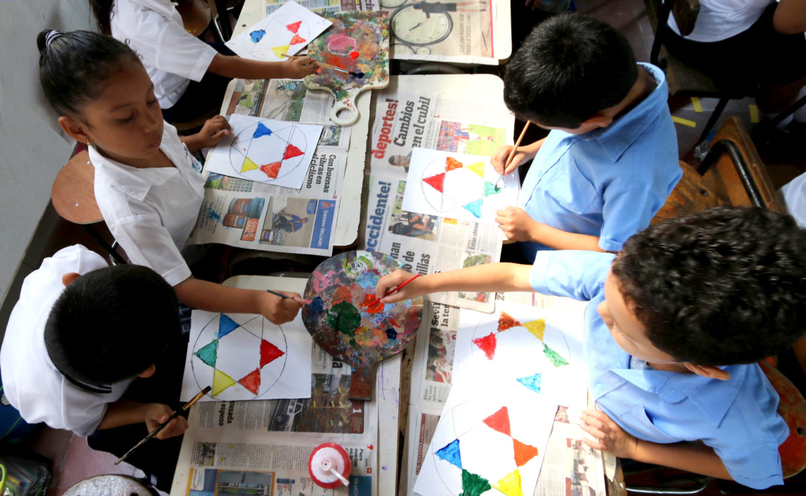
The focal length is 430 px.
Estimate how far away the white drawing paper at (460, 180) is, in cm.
110.3
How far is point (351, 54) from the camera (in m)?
1.257
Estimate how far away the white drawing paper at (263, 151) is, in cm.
113.3
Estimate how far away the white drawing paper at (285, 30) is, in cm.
131.5
